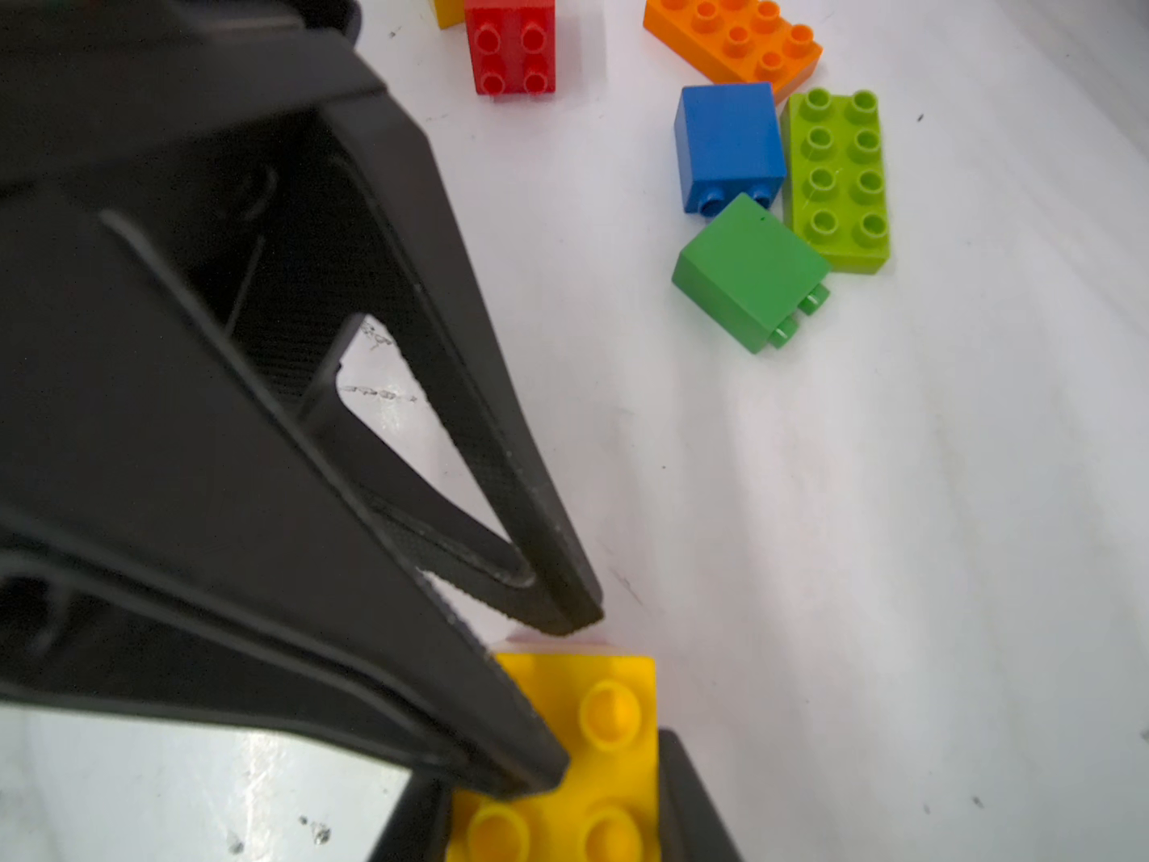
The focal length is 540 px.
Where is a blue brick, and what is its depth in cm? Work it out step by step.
Location: (726, 115)
Opposite edges: (721, 85), (736, 196)
Span in pixels = sqrt((736 - 721)^2 + (196 - 85)^2) = 112 px
Physical span: about 3.9 cm
Depth = focal length * physical span / span in pixels = 540 * 3.9 / 112 = 18.8 cm
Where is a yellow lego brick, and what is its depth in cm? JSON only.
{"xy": [570, 843], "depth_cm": 7.6}
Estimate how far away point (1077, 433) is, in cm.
17.3
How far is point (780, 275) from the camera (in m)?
0.172
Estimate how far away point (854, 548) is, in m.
0.165
